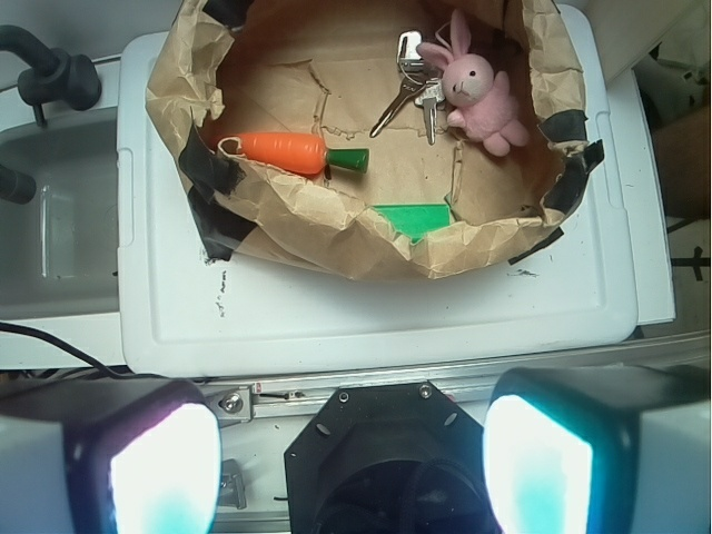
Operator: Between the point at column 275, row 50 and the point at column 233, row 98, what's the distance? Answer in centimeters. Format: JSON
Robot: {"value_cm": 5.3}
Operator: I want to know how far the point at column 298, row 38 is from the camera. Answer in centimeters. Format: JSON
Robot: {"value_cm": 29.4}
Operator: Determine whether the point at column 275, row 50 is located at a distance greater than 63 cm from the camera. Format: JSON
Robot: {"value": false}
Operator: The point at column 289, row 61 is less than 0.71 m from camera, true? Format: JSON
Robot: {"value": true}
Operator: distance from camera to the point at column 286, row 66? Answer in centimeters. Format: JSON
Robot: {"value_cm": 29.7}
